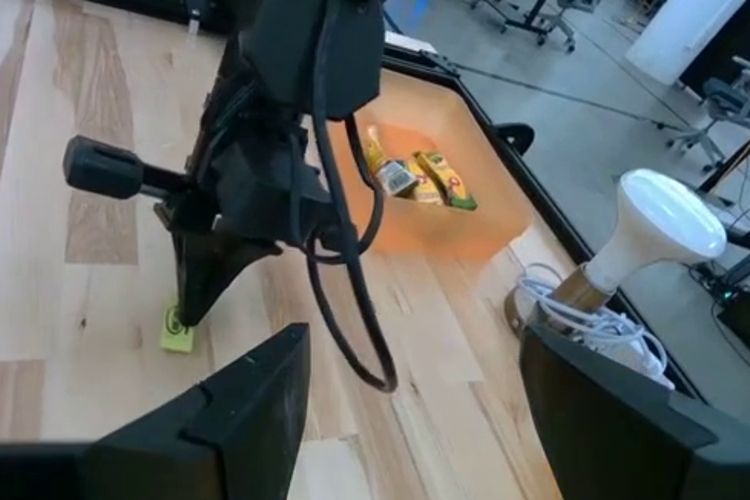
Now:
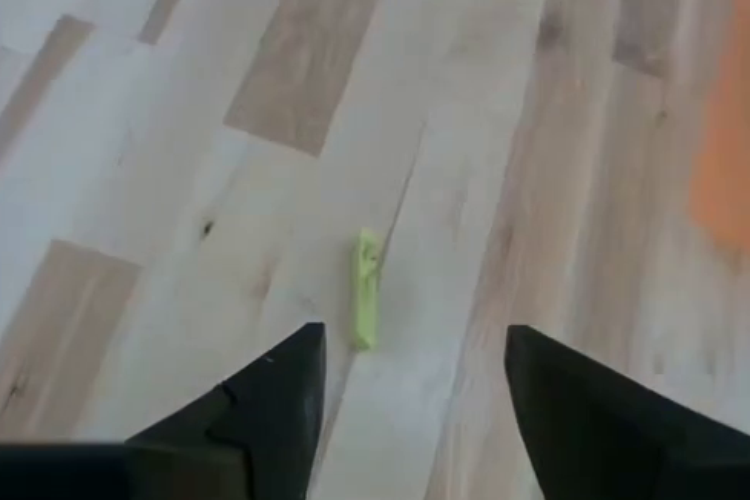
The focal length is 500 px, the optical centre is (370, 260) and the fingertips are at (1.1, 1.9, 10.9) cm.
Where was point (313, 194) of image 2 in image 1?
[145, 284]
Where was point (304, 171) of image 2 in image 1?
[133, 273]
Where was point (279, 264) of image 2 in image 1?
[142, 326]
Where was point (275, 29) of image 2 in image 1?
[75, 204]
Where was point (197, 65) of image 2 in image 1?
[28, 235]
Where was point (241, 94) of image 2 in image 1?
[69, 244]
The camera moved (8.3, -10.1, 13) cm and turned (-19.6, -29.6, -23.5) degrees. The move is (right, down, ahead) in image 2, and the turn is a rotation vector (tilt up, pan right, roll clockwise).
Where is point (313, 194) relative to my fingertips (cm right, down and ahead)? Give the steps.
Same point in image 1: (145, 284)
Lens distortion: small
Corrected for the turn = (145, 284) rotated by (19.6, 29.6, 23.5) degrees = (452, 76)
Parallax in x = 452 − 313 = 139 px
Pixels from centre = 452 − 370 = 82 px
Depth = (focal length × move right − pixels from centre × move ahead) ÷ parallax = (500 × 8.3 − 82 × 13) ÷ 139 = (4150 − 1066) ÷ 139 = 3084 ÷ 139 = 22.2 cm
Right of the camera = (x − centre x) × depth ÷ focal length = (313 − 370) × 22.2 ÷ 500 = -2.5 cm
Down from the camera = (y − centre y) × depth ÷ focal length = (194 − 260) × 22.2 ÷ 500 = -2.9 cm
Offset = (right, down, depth) − fingertips = (-2.5, -2.9, 22.2) − (1.1, 1.9, 10.9) = (-3.6, -4.8, 11.3) cm
Would closing now pinch that exact spot? no
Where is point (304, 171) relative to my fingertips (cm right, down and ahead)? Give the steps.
Same point in image 1: (133, 273)
Lens distortion: small
Corrected for the turn = (133, 273) rotated by (19.6, 29.6, 23.5) degrees = (446, 61)
Parallax in x = 446 − 304 = 142 px
Pixels from centre = 446 − 370 = 76 px
Depth = (focal length × move right − pixels from centre × move ahead) ÷ parallax = (500 × 8.3 − 76 × 13) ÷ 142 = (4150 − 988) ÷ 142 = 3162 ÷ 142 = 22.3 cm
Right of the camera = (x − centre x) × depth ÷ focal length = (304 − 370) × 22.3 ÷ 500 = -2.9 cm
Down from the camera = (y − centre y) × depth ÷ focal length = (171 − 260) × 22.3 ÷ 500 = -4.0 cm
Offset = (right, down, depth) − fingertips = (-2.9, -4.0, 22.3) − (1.1, 1.9, 10.9) = (-4.0, -5.9, 11.4) cm
Would closing now pinch that exact spot? no
